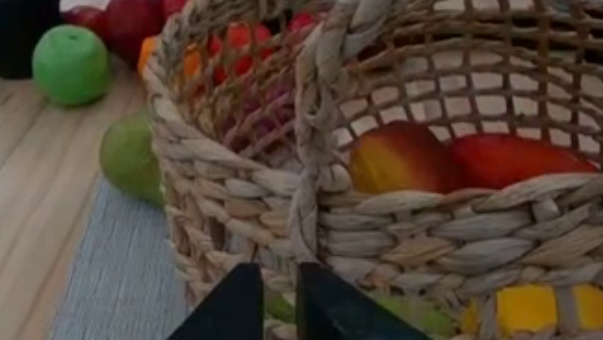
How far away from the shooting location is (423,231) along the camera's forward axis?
18.4cm

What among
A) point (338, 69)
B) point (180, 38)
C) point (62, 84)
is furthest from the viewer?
point (62, 84)

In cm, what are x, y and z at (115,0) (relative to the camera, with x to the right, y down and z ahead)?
(-21.9, -19.8, 69.2)

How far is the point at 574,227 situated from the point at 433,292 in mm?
44

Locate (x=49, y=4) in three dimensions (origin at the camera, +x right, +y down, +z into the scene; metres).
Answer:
(-0.283, -0.185, 0.651)

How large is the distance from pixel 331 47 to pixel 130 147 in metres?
0.339

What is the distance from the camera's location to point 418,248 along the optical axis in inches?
7.30

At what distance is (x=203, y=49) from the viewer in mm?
317

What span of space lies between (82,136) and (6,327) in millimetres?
246

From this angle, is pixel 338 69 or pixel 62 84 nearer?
pixel 338 69

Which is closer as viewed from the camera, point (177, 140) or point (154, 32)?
point (177, 140)

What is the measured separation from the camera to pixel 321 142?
167 millimetres

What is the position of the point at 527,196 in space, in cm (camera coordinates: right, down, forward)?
(6.4, 0.8, 17.9)

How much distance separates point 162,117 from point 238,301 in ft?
0.487

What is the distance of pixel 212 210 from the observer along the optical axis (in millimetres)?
207

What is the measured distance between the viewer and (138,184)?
46.6cm

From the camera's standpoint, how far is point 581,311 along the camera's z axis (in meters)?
0.195

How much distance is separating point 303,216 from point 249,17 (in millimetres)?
201

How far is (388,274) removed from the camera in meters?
0.187

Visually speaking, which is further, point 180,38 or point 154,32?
point 154,32

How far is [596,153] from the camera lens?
36.8 cm

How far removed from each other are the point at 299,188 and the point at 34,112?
1.727 feet

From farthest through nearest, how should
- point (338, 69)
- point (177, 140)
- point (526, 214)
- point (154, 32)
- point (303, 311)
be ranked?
1. point (154, 32)
2. point (177, 140)
3. point (526, 214)
4. point (338, 69)
5. point (303, 311)
